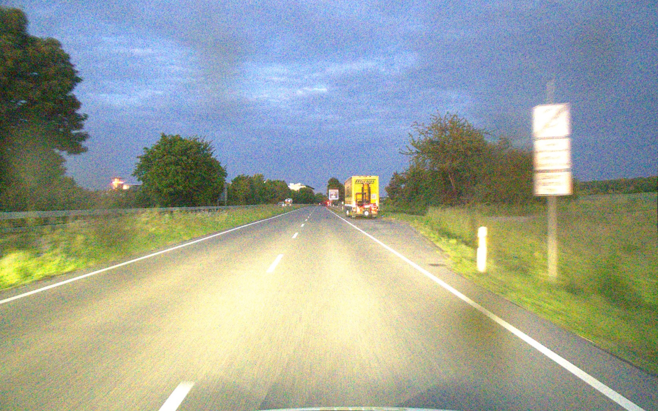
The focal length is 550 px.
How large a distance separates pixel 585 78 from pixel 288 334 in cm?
763

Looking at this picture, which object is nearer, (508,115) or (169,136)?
(508,115)

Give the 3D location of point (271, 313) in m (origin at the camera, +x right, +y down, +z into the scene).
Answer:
(-0.88, 1.49, 7.76)

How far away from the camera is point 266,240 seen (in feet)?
74.2

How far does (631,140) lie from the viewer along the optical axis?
1027 centimetres

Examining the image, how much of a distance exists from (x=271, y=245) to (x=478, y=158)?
39.3 metres

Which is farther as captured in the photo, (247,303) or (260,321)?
(247,303)

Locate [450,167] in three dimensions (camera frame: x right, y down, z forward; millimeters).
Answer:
(11003, -3122, 52644)

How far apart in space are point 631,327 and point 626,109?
5.11 m

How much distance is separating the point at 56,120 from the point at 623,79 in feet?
108

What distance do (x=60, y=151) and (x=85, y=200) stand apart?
40.4 m

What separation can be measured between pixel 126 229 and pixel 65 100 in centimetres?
2087

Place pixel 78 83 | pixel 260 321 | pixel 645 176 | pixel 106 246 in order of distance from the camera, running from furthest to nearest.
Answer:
1. pixel 78 83
2. pixel 106 246
3. pixel 645 176
4. pixel 260 321

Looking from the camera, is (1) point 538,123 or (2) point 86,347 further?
(1) point 538,123

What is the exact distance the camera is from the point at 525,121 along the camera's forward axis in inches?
431

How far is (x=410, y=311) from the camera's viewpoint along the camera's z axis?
7968 mm

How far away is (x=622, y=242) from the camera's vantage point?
41.4ft

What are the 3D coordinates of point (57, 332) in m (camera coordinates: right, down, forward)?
(-3.20, 1.44, 6.39)

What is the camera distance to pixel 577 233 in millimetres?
15262

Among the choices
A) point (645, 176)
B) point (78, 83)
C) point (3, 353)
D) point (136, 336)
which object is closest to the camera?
point (3, 353)

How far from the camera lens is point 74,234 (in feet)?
54.8

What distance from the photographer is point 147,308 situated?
26.2ft

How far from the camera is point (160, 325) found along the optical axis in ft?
22.8
